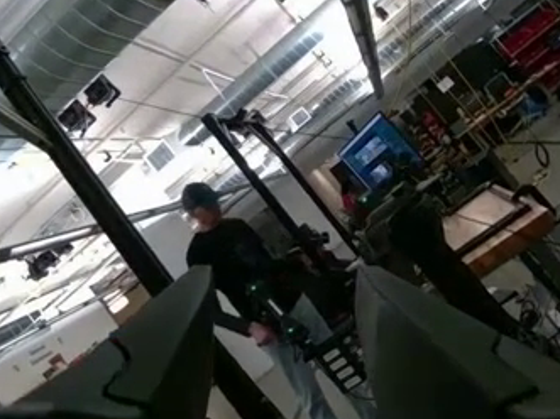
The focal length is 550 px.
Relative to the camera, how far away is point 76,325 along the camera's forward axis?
5.26 m

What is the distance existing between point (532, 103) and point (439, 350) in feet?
21.06

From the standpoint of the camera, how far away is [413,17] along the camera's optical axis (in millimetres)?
5487

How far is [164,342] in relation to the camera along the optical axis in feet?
0.23

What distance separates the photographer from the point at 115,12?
8.955ft

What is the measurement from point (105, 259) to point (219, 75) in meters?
2.15

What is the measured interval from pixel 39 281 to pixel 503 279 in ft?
13.31

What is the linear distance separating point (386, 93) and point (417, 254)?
5.36 metres

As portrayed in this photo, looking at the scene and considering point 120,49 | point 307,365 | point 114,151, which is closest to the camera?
point 307,365

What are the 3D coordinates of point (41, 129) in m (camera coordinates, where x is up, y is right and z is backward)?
(0.127, -0.378, -0.840)

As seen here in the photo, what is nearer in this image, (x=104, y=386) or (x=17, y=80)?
(x=104, y=386)

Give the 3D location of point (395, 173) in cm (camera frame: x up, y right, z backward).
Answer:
(22.8, 70.6, -346.1)

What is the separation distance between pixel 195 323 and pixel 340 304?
8.167 feet

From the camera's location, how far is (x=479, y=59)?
224.98 inches

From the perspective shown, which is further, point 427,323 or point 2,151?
point 2,151

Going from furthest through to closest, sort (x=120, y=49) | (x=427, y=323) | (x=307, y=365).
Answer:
(x=120, y=49)
(x=307, y=365)
(x=427, y=323)

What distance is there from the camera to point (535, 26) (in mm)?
5643

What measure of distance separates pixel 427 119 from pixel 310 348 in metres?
3.98

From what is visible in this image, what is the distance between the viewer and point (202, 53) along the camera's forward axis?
473.3cm

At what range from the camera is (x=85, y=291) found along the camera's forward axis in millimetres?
5512

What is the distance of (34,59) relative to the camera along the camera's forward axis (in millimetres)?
2663

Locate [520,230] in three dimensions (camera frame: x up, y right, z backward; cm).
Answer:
(-7.0, 80.2, -190.2)
